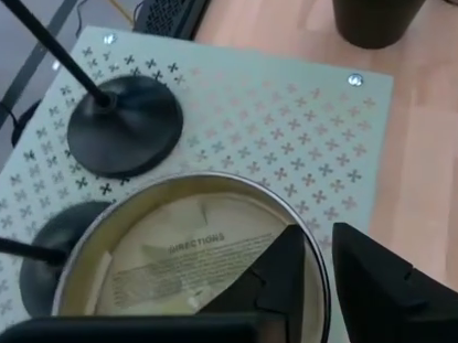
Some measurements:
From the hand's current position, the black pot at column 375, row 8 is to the right.
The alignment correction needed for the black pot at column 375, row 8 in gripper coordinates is 2.9 inches right and 3.4 inches up.
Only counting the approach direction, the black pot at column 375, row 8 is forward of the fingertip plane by 10.2 inches.
